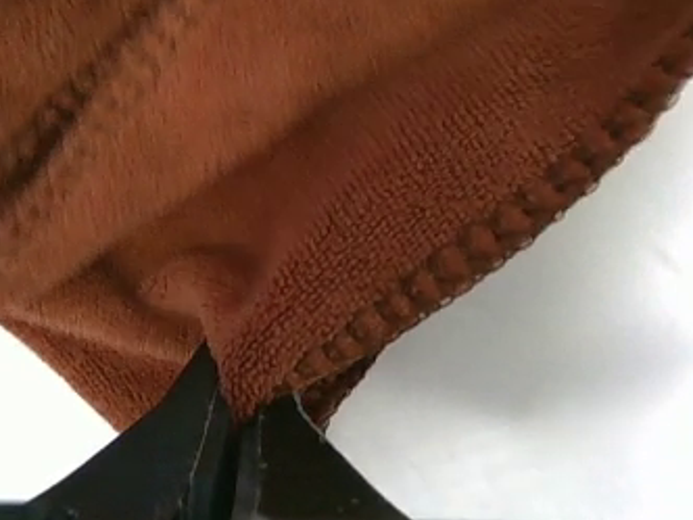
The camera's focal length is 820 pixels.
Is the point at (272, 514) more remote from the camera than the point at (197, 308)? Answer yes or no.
No.
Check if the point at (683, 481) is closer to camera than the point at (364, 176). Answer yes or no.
No.
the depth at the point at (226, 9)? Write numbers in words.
Twelve centimetres.
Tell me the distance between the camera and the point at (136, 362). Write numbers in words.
Fifteen centimetres.
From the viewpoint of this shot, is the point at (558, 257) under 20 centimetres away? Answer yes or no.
Yes.
